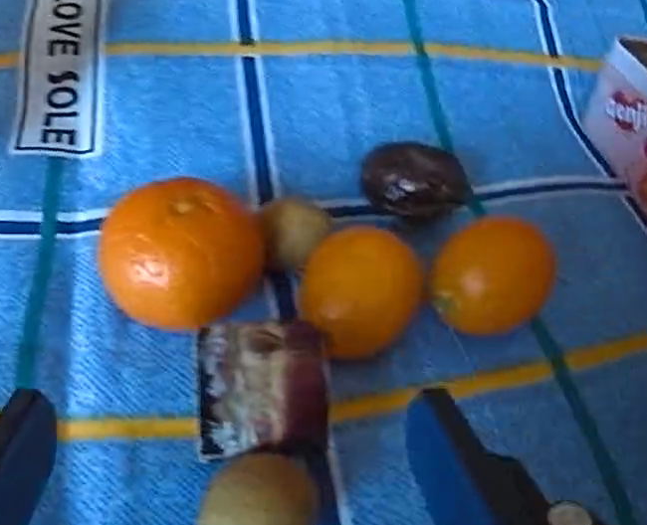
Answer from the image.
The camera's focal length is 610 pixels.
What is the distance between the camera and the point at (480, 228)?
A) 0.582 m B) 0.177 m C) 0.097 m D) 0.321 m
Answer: B
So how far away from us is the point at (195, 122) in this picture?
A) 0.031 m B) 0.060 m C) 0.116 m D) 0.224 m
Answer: D
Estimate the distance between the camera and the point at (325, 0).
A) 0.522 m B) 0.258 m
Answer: B
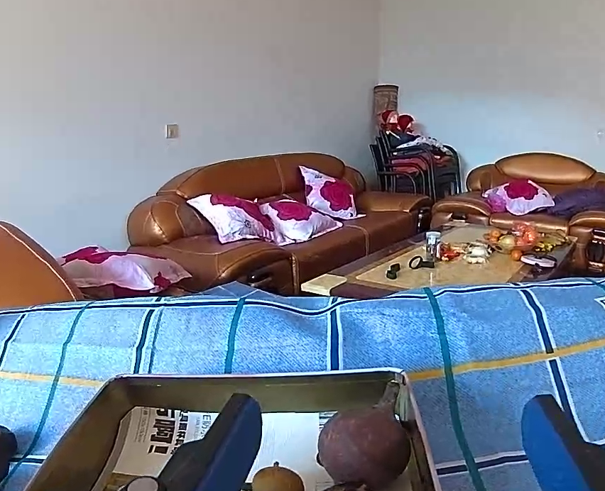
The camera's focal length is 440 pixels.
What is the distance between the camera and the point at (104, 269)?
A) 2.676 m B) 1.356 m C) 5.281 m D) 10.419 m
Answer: B
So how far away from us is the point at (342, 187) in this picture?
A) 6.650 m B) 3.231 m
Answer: B
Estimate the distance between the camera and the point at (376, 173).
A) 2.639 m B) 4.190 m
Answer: B
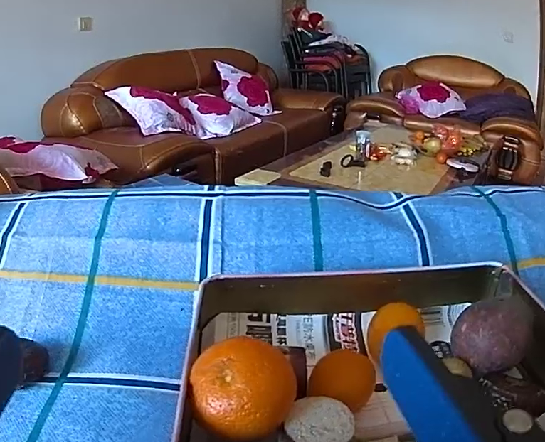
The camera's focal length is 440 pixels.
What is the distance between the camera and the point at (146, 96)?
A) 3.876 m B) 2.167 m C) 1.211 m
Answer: B
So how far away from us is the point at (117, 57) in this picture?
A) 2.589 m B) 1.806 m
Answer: A
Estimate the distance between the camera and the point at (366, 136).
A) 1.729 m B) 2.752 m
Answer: A
